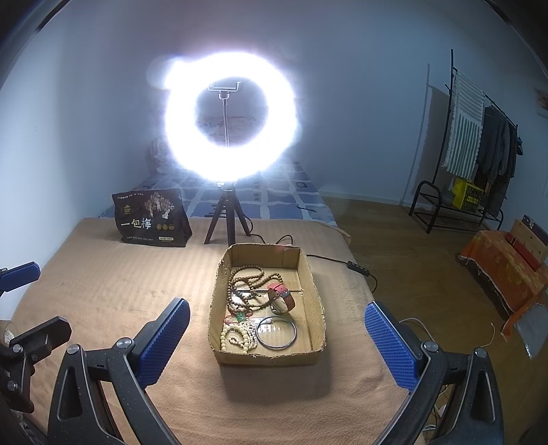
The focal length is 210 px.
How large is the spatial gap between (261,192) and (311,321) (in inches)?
27.96

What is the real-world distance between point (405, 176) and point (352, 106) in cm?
85.6

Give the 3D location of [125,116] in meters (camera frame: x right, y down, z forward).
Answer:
(-0.765, -0.615, 0.729)

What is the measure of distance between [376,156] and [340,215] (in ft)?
2.291

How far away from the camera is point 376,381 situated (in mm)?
263

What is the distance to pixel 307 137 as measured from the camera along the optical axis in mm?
1581

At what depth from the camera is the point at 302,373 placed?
285mm

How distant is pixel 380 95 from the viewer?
1332 mm

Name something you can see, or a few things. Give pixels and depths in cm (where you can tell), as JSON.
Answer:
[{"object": "black snack bag", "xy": [153, 219], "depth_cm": 51.1}, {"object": "small green pendant", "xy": [241, 316], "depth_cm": 36.8}, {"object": "silver bangle", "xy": [276, 331]}, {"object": "red-strapped watch", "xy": [282, 296]}, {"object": "small tripod", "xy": [230, 214], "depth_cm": 48.7}, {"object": "shallow cardboard box", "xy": [317, 301], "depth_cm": 35.1}]

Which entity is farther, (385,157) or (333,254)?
(385,157)

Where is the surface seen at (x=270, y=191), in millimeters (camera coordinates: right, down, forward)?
(-24, -216, 962)

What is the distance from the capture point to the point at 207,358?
0.957 feet

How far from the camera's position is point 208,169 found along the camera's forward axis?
0.433m

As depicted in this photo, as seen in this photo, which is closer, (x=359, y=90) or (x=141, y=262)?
(x=141, y=262)

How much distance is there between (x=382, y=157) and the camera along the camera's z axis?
1650 mm

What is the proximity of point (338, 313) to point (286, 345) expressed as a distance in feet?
0.441

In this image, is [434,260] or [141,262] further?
[434,260]

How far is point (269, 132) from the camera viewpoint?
37.9 cm
